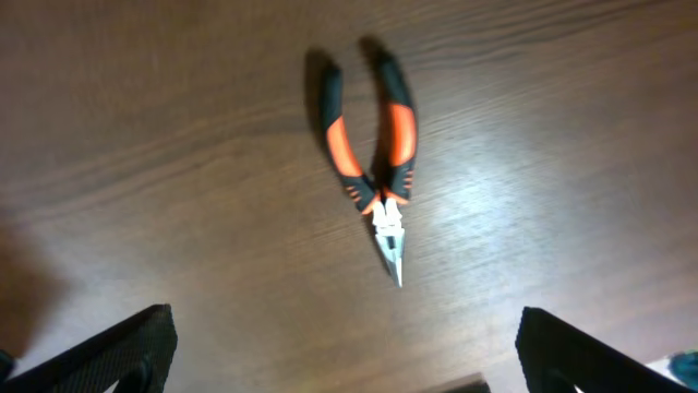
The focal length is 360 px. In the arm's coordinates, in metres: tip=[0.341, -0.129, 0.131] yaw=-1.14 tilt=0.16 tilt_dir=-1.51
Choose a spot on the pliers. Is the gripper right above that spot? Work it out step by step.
Pliers: pixel (378, 201)
Where the gripper would land: (314, 148)
Offset right in the image ~ 0.039 m
Offset up in the image ~ -0.033 m
Image right, in the arm's axes = (cos(yaw), sin(yaw)) = (cos(-1.14), sin(-1.14)) = (0.418, -0.909)
Image up, in the arm's axes = (-sin(yaw), cos(yaw)) = (0.909, 0.418)
Move = offset right * image right + offset up * image up = 0.039 * (0.418, -0.909) + (-0.033) * (0.909, 0.418) = (-0.014, -0.049) m
New position = tip + move = (0.341, -0.129) + (-0.014, -0.049) = (0.327, -0.178) m
Length of the move = sqrt((-0.014)**2 + (-0.049)**2) = 0.051 m
Lined up (within 0.02 m)? 0.051 >= 0.02, so no
